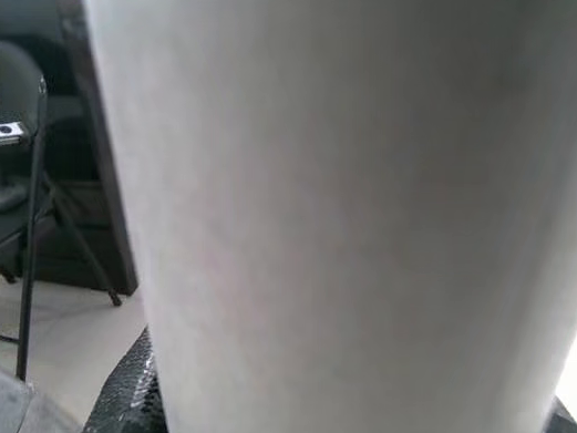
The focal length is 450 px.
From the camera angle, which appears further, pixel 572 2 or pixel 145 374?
pixel 145 374

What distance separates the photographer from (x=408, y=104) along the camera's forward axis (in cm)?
4.3

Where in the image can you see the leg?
(357, 246)

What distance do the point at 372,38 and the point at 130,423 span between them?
5.7 cm

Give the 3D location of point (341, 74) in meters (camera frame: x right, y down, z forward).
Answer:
(0.005, -0.013, 0.043)

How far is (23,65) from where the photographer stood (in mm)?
857

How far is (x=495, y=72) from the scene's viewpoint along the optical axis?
42 mm

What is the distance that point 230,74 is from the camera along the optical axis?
0.04m

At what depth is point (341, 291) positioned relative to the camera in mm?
50

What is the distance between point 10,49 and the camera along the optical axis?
0.86 metres

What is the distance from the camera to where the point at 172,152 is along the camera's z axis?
0.164ft

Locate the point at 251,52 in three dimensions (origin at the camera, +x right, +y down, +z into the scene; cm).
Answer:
(-0.4, -1.6, 4.4)

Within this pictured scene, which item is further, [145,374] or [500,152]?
[145,374]

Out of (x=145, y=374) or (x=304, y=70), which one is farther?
(x=145, y=374)

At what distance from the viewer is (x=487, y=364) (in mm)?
54

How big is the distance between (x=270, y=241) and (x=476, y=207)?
2.2cm
